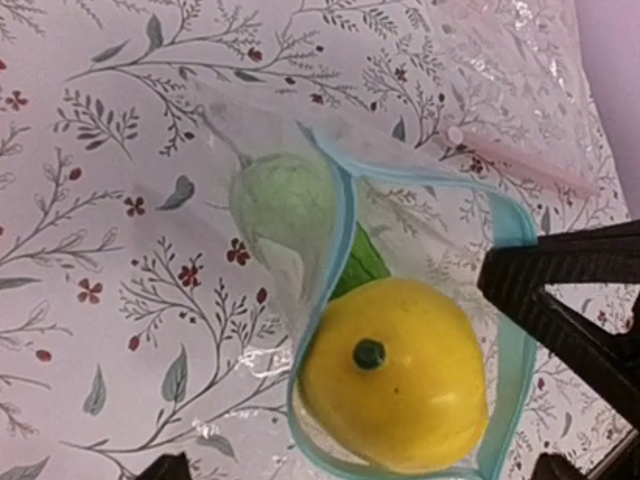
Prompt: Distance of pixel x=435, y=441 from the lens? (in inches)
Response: 4.9 in

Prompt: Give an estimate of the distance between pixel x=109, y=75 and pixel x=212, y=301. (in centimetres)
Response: 14.8 cm

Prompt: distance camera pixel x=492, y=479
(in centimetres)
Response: 16.7 cm

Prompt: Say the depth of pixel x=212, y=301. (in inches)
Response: 11.8 in

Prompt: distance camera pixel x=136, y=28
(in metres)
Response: 0.309 m

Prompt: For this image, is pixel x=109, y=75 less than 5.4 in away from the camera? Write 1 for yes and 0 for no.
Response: 0

